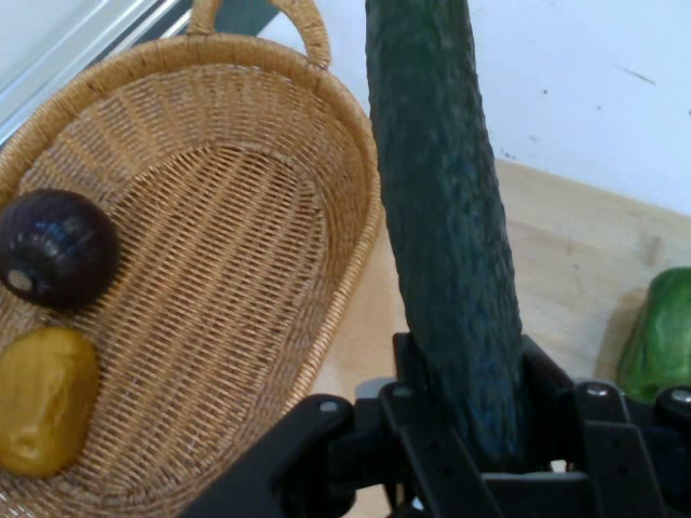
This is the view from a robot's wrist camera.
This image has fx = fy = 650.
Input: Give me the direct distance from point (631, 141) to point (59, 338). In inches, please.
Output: 16 inches.
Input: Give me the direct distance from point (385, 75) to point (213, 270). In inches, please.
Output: 13 inches.
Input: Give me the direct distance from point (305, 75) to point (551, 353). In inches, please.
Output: 10 inches.
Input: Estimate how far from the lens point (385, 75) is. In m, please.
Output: 0.16 meters.
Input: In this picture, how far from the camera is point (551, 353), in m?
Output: 0.41 meters.
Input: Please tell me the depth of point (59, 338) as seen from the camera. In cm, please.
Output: 41 centimeters.
